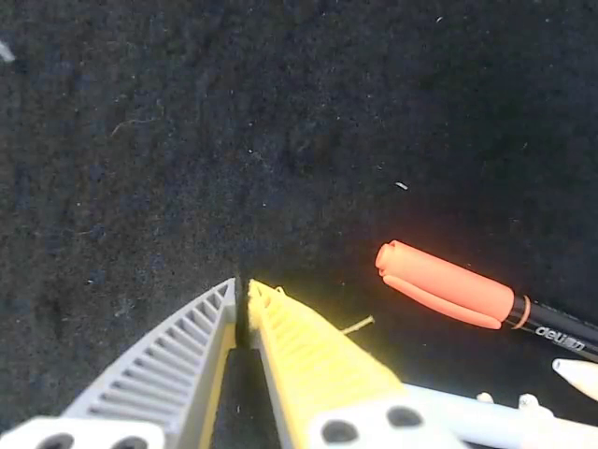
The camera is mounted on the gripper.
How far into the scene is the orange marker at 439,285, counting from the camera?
That's 5.0 inches.

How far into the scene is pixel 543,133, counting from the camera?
That's 5.5 inches.

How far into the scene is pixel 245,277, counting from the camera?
That's 5.4 inches.

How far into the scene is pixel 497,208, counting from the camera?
That's 5.4 inches.

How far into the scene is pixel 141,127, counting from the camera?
That's 5.5 inches.

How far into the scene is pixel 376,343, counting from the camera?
That's 5.3 inches.

